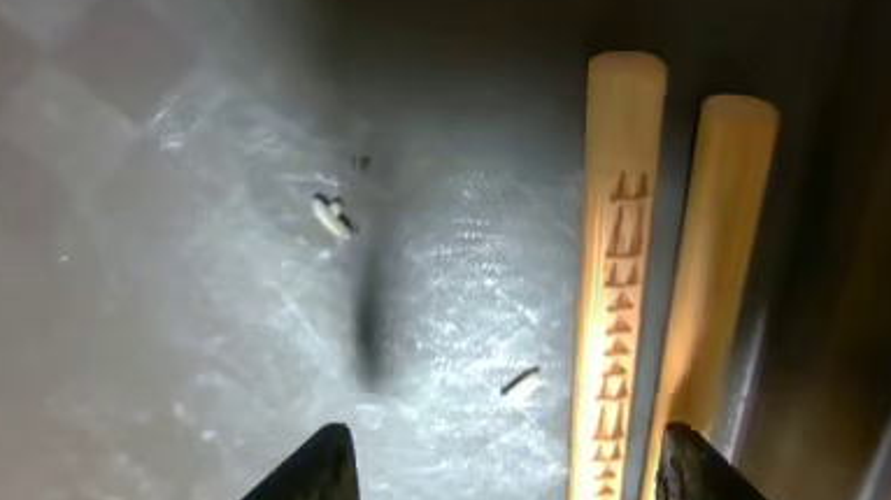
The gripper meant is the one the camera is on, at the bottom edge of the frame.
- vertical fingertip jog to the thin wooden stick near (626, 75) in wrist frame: 52 millimeters up
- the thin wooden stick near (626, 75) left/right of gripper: right
